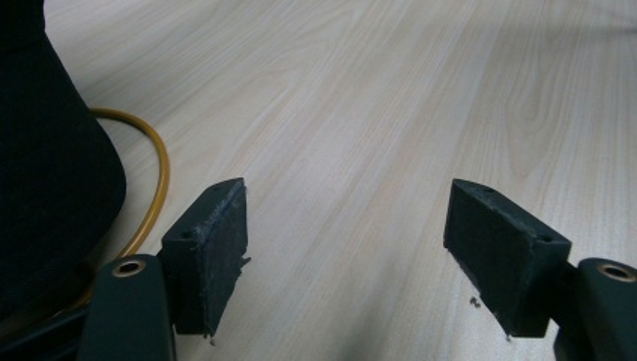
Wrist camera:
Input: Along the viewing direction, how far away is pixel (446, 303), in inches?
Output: 5.6in
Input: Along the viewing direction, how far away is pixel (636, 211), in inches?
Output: 6.5in
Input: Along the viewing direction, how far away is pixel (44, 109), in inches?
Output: 4.8in
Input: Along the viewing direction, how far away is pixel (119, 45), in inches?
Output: 11.3in
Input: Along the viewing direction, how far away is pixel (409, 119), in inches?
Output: 8.4in
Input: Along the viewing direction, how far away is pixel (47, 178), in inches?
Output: 4.6in
